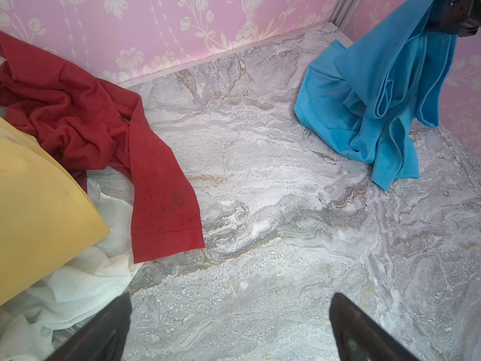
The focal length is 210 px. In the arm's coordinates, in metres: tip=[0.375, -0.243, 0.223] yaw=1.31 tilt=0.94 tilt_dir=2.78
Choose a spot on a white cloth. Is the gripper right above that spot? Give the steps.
White cloth: at (79, 289)
Going straight down, the gripper lands at: (207, 301)
Offset right in the picture ≈ -0.151 m
Offset up in the picture ≈ 0.015 m
Picture right, in the arm's axes = (cos(yaw), sin(yaw)) = (cos(1.31), sin(1.31)) = (0.258, 0.966)
Picture up, in the arm's axes = (-sin(yaw), cos(yaw)) = (-0.966, 0.258)
Move = offset right × picture right + offset up × picture up = -0.151 × (0.258, 0.966) + 0.015 × (-0.966, 0.258) = (-0.053, -0.142) m
New position = tip + move = (0.375, -0.243) + (-0.053, -0.142) = (0.322, -0.385) m
Distance to move = √((-0.053)² + (-0.142)²) = 0.152 m
Lined up (within 0.02 m)? 0.152 ≥ 0.02, so no
